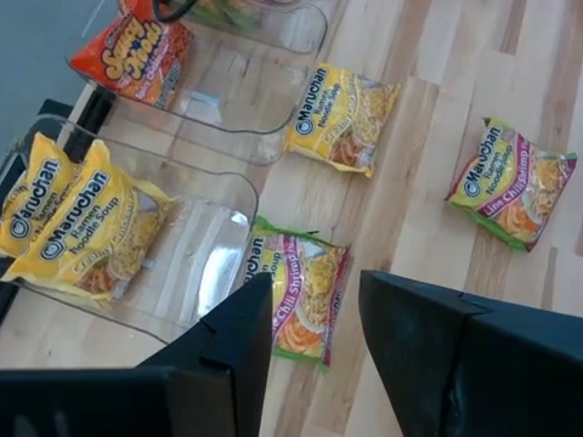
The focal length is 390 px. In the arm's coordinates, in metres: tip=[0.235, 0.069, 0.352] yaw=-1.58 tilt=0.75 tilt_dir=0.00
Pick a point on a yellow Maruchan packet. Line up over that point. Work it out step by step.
Yellow Maruchan packet: pixel (83, 260)
Where the gripper would land: (293, 363)
Gap right in the picture ≈ -0.209 m
Gap up in the picture ≈ 0.091 m
Picture right, in the arm's axes = (cos(yaw), sin(yaw)) = (cos(-1.58), sin(-1.58)) = (-0.009, -1.000)
Picture up, in the arm's axes = (-sin(yaw), cos(yaw)) = (1.000, -0.009)
Move = gap right × picture right + gap up × picture up = -0.209 × (-0.009, -1.000) + 0.091 × (1.000, -0.009) = (0.093, 0.208) m
Target = tip + move = (0.235, 0.069) + (0.093, 0.208) = (0.328, 0.277) m
Distance to move = √(0.093² + 0.208²) = 0.228 m
Lined up already (within 0.02 m)? 0.228 ≥ 0.02, so no
